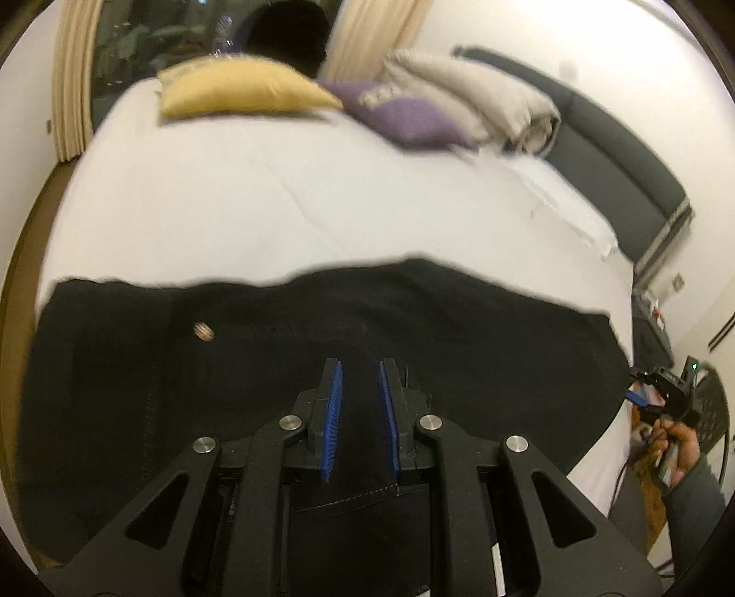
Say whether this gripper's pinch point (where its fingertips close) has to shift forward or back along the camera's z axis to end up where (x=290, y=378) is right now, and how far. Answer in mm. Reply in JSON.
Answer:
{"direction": "forward", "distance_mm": 61}

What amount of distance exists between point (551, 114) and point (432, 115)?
4.144ft

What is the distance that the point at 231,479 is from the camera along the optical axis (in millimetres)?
56

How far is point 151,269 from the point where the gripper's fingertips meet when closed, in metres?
0.241

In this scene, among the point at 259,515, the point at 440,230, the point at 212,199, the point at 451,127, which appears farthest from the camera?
the point at 451,127

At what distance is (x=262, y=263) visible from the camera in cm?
28.9

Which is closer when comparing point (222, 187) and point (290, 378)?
point (290, 378)

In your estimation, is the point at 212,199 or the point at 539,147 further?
the point at 539,147

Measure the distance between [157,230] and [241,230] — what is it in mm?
106

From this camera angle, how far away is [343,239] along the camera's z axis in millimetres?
364

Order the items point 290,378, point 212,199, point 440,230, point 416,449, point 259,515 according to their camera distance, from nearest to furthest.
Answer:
point 259,515 < point 416,449 < point 290,378 < point 212,199 < point 440,230

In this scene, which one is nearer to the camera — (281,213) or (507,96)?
(281,213)

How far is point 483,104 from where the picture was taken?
116.2cm

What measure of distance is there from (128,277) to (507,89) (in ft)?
5.911

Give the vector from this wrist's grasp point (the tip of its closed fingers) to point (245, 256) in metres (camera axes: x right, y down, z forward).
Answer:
(-0.123, -0.081, 0.155)

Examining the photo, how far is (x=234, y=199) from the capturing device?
1.117 ft

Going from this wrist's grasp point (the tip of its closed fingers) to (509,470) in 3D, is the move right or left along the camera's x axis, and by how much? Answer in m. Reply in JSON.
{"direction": "right", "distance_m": 0.036}

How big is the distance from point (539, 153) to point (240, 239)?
1977 millimetres

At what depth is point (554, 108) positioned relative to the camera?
1.154 m

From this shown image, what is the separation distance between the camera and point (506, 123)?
1.137m

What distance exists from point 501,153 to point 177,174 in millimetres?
1624

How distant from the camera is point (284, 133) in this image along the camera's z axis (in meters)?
0.541

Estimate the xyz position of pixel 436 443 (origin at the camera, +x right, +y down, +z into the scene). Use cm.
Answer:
(2.0, 3.7, 6.5)

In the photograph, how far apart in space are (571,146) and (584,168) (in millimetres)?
179

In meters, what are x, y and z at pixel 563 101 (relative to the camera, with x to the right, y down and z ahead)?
(1.433, -1.392, 1.220)

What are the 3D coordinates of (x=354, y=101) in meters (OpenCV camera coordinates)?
(-0.017, -0.585, 0.688)

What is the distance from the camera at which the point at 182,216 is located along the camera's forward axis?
286 mm
